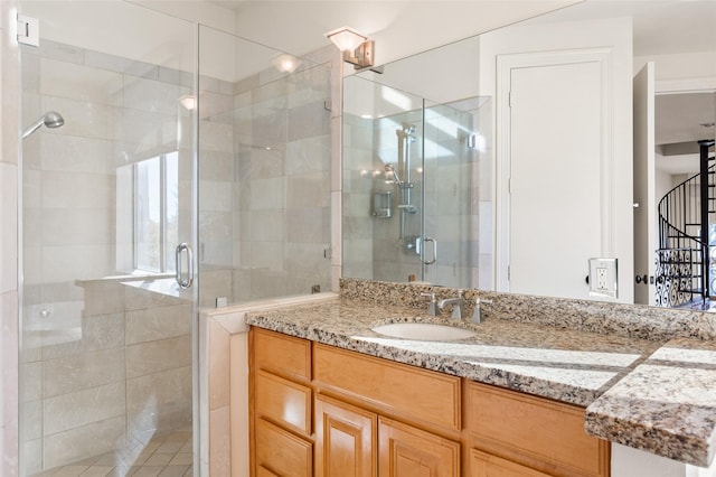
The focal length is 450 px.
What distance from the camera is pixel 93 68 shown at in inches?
84.4

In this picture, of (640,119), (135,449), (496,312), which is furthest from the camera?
(135,449)

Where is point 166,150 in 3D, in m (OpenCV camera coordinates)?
(-0.95, -0.44, 2.23)

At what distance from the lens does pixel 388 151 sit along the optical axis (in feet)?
7.64

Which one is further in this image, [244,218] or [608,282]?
[244,218]

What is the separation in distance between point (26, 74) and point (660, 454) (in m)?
2.35

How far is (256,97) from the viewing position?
243 cm

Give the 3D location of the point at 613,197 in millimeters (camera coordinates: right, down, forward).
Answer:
(890, -142, 1565)

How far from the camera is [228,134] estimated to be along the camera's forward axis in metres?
2.33

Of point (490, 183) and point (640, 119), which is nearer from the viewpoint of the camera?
point (640, 119)

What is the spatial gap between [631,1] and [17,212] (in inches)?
93.3

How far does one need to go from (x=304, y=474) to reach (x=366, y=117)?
1.72m

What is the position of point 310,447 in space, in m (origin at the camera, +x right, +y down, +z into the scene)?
(-0.18, 0.78, 1.68)

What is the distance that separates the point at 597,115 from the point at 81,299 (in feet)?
7.56

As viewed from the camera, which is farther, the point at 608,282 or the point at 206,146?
the point at 206,146

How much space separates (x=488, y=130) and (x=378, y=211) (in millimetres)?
739

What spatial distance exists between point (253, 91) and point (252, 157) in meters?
0.35

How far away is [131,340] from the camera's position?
7.41 ft

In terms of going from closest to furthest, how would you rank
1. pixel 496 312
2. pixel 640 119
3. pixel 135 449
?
pixel 640 119 → pixel 496 312 → pixel 135 449

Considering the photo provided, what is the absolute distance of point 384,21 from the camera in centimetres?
230

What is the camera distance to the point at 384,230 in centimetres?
236

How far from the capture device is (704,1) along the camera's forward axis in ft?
4.55

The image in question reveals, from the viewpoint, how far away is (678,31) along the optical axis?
1.43 meters
